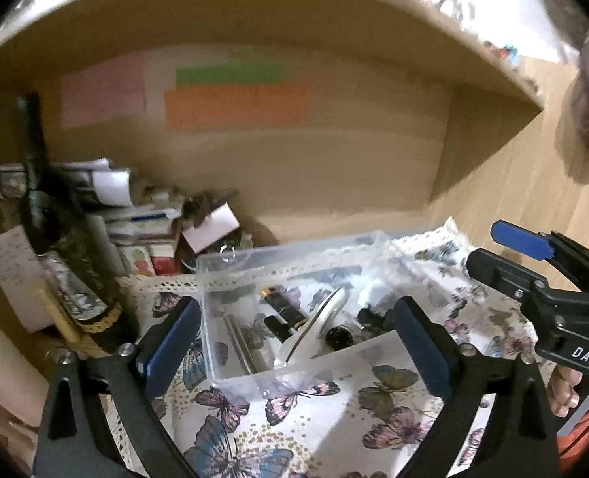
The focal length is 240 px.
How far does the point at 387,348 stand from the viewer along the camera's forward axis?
0.702 ft

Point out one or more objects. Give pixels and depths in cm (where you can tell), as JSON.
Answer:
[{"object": "butterfly-print cloth", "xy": [297, 417], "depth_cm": 18.5}, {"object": "wooden shelf", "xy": [336, 181], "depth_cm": 40.5}, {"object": "metal rod", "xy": [241, 347], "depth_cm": 25.0}, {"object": "clear plastic box", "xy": [234, 287]}]

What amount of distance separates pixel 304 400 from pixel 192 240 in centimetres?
23.1

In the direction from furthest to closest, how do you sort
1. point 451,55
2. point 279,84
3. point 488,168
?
point 488,168 > point 279,84 > point 451,55

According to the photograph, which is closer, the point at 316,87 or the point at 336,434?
the point at 336,434

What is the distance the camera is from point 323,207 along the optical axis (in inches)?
16.74

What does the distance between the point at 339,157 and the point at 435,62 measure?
22.2 centimetres

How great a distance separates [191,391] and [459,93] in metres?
0.642

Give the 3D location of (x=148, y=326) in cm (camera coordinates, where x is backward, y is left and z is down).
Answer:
(-25.0, 18.2, 11.0)

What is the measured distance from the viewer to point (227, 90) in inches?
10.72

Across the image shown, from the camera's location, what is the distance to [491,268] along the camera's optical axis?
10.3 cm

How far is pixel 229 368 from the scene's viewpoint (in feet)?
0.735

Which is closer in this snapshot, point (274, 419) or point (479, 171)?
point (274, 419)

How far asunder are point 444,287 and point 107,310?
471 millimetres

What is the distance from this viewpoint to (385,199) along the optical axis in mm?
459

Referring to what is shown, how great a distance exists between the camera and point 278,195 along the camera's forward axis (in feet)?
1.270

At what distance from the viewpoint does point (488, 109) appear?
11.40 inches

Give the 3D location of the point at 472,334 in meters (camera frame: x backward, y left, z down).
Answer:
(-0.263, -0.257, 0.142)
